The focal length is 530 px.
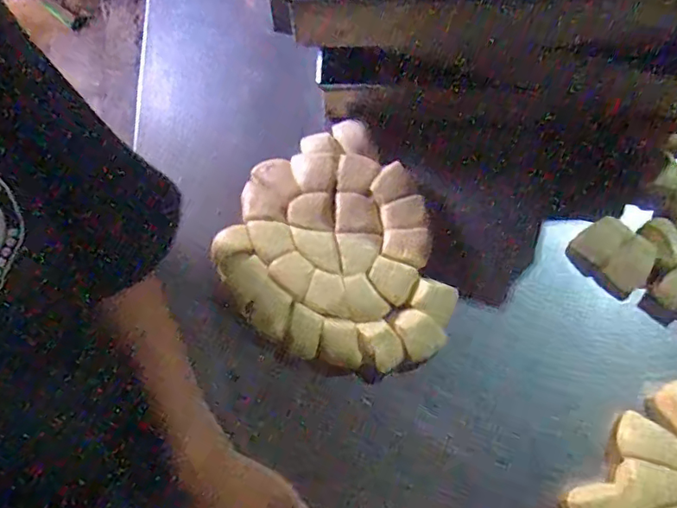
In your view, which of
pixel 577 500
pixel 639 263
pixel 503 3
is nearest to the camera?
pixel 503 3

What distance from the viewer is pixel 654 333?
1.686 feet

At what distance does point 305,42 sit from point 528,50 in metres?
0.213

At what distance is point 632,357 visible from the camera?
51.0cm

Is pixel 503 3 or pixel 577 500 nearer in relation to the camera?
pixel 503 3

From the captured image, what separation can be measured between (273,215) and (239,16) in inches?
8.89

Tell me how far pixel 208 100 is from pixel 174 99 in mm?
47

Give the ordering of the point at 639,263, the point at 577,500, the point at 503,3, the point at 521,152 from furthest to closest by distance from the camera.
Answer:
the point at 521,152, the point at 639,263, the point at 577,500, the point at 503,3

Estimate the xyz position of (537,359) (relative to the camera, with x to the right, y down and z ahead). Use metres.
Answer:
(0.192, 0.102, 0.510)

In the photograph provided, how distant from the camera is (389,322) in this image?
0.503 m

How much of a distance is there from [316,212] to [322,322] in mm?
110

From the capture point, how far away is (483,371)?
0.503 meters

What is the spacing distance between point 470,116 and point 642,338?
274 mm

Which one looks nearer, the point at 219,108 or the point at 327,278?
the point at 327,278

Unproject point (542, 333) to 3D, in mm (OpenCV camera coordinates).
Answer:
(200, 77, 518)

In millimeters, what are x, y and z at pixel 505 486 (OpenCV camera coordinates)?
(150, 209, 476)

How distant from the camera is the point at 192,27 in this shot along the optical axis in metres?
0.608

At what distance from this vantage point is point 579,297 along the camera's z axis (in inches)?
20.75

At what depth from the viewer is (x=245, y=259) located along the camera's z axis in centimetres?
52.1

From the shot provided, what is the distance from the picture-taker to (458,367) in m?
0.501

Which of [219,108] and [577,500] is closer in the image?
[577,500]

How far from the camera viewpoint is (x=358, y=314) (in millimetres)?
504
